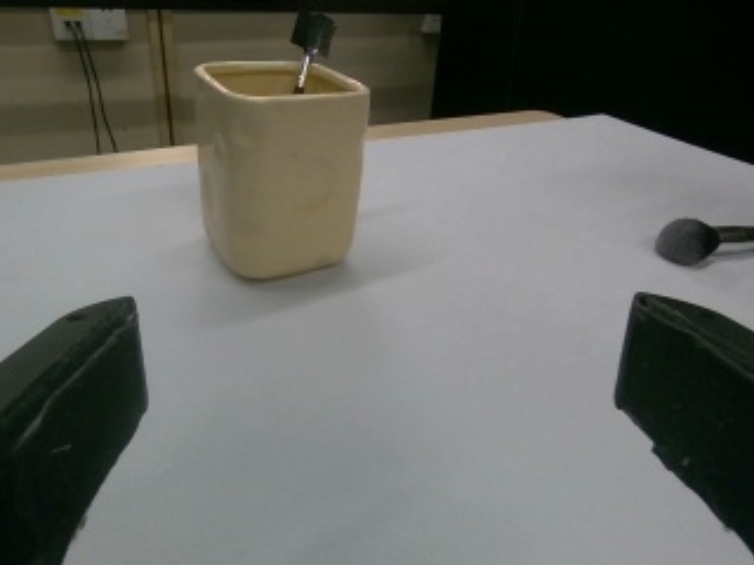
**Could you tell me how long the beige square cup is in the real world? No need to be exact.**
approx. 13 centimeters

**Can you tell me whether the beige square cup or the small dark-tipped brush seen at (307, 41) is closer to the camera?**
the beige square cup

**Verify: width of the beige square cup > 13 centimeters? Return a boolean.**
false

**i need the depth for the makeup brush seen at (724, 238)
No need to be exact.**
approx. 37 centimeters

**Quick check: how far is the makeup brush seen at (724, 238) from the beige square cup seen at (281, 165)? No need to be exact.**
approx. 33 centimeters

